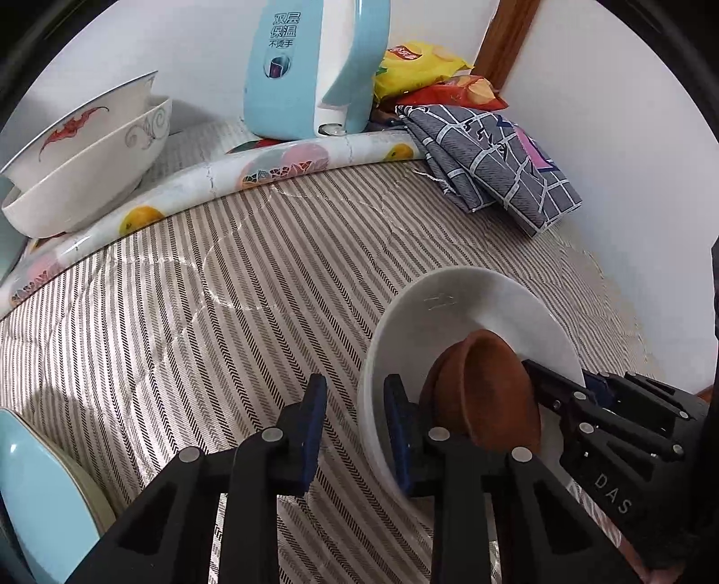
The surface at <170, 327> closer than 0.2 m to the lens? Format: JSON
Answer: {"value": true}
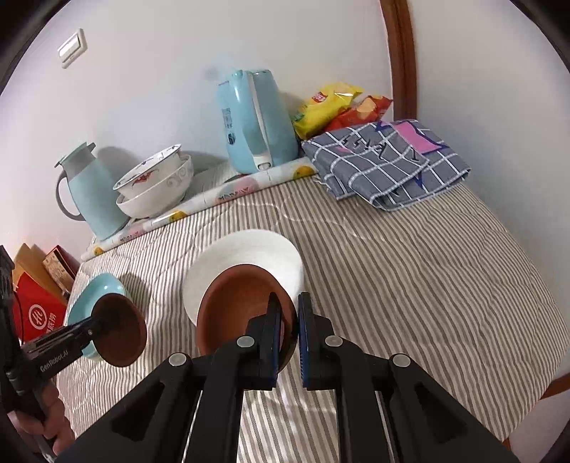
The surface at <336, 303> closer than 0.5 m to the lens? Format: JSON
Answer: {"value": true}
